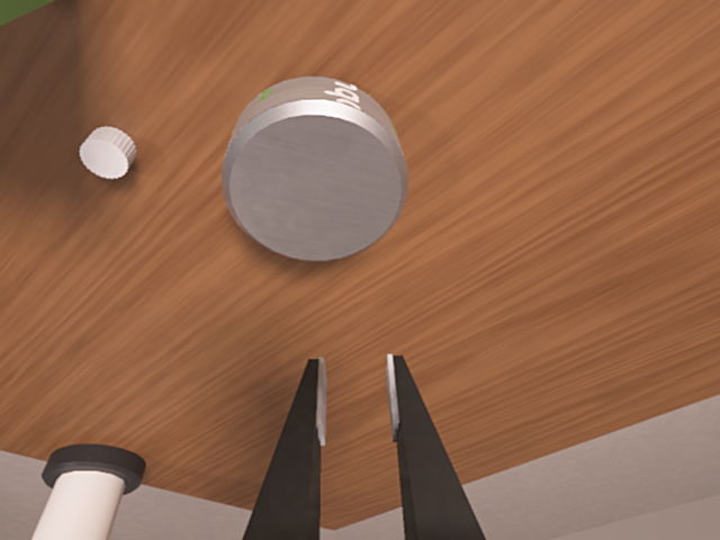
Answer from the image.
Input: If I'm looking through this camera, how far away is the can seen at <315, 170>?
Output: About 18 cm.
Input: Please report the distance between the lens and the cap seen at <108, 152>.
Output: About 19 cm.
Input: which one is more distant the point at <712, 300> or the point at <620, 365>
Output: The point at <620, 365>.
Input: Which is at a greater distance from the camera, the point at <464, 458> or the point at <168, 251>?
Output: The point at <464, 458>.
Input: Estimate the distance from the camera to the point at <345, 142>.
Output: About 17 cm.
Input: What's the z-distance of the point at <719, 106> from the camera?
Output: About 21 cm.
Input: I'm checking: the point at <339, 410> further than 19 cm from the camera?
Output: Yes.
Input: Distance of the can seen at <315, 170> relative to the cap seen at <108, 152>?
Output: About 10 cm.
